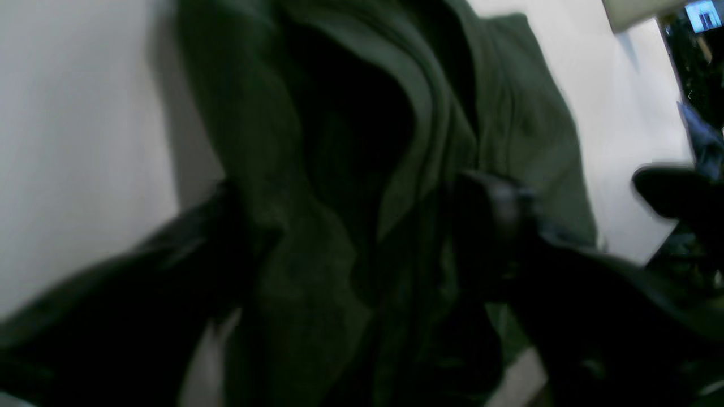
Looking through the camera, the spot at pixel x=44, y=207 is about 79 millimeters away.
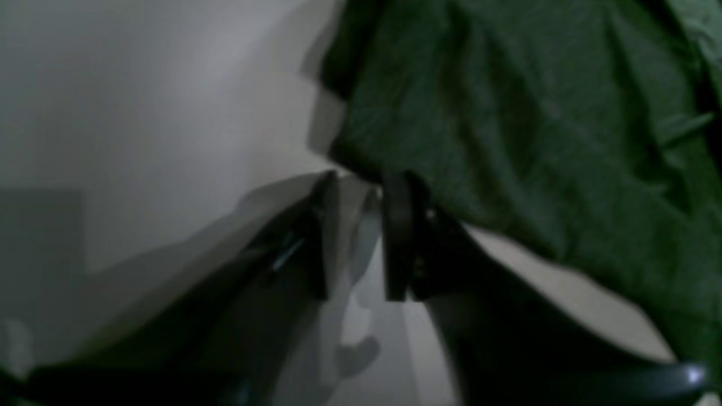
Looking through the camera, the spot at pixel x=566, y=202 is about 157 millimeters away.
